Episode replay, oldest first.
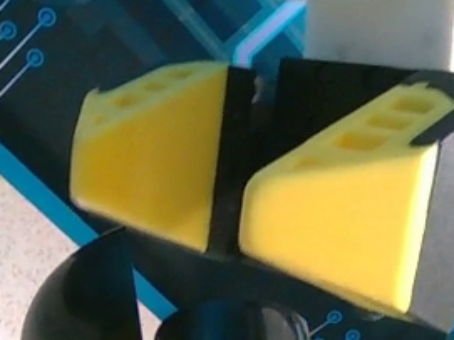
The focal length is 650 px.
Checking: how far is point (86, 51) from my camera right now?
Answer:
68.0 centimetres or so.
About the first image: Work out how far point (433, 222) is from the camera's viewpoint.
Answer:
That's 13.3 centimetres.
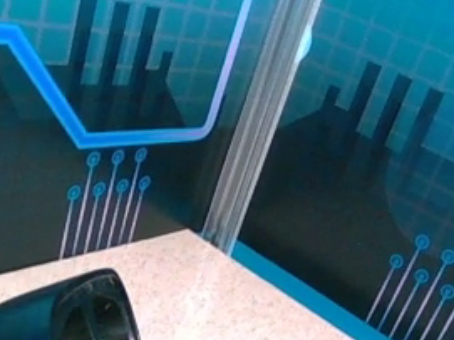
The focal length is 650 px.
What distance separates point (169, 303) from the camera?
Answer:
Estimated at 73.6 centimetres.
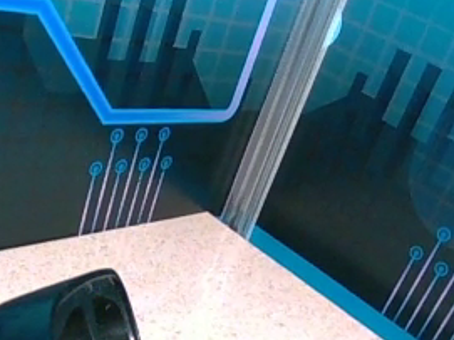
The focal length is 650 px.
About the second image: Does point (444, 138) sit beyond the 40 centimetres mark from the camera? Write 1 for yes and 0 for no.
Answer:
1
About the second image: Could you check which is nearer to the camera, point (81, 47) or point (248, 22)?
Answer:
point (81, 47)
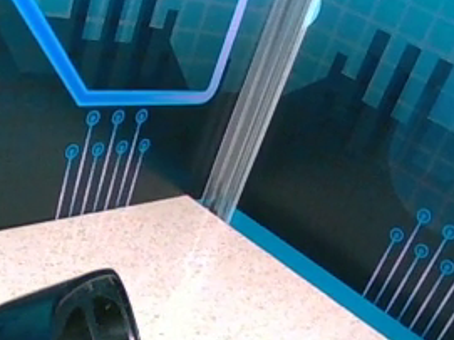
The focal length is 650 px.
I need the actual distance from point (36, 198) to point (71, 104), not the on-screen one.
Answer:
11.0 centimetres
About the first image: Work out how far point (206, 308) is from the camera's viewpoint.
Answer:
7.6 centimetres.
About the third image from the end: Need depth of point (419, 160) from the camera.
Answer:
Estimated at 79.1 centimetres.
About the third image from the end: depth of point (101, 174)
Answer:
About 74.9 centimetres from the camera.
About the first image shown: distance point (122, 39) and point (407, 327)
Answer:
About 46.4 centimetres apart.
